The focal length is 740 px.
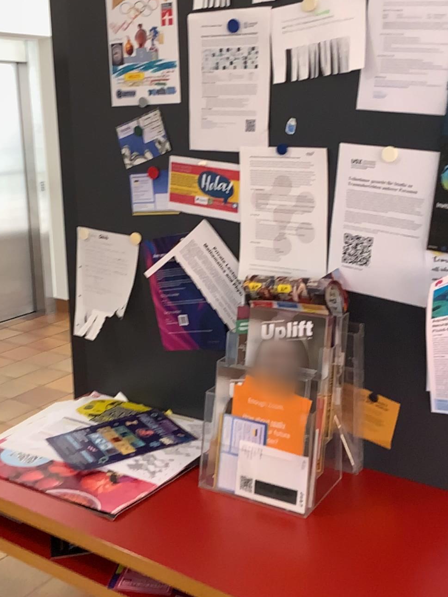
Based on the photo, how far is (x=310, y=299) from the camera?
150cm

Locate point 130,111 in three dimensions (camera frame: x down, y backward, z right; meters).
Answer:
(-0.45, -1.75, -0.23)

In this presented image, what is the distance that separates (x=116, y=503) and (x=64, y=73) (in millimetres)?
1062

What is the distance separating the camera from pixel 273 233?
5.26 ft

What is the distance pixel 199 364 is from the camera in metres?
1.79

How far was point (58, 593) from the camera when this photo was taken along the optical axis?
8.57ft

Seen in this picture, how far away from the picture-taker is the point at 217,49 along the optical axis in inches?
61.9

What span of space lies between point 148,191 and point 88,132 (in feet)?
0.76

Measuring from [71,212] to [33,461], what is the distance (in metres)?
0.65

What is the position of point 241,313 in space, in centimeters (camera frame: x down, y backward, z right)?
(3, -159, 4)

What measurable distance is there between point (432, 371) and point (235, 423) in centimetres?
40

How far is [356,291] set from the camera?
152cm

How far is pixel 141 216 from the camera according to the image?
1.80 meters

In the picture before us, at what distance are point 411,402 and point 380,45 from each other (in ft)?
2.29

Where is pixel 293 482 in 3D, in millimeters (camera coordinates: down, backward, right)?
(348, -1433, 132)

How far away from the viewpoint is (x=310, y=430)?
144 centimetres

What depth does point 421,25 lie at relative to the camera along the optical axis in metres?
1.32

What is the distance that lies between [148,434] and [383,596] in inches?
28.2
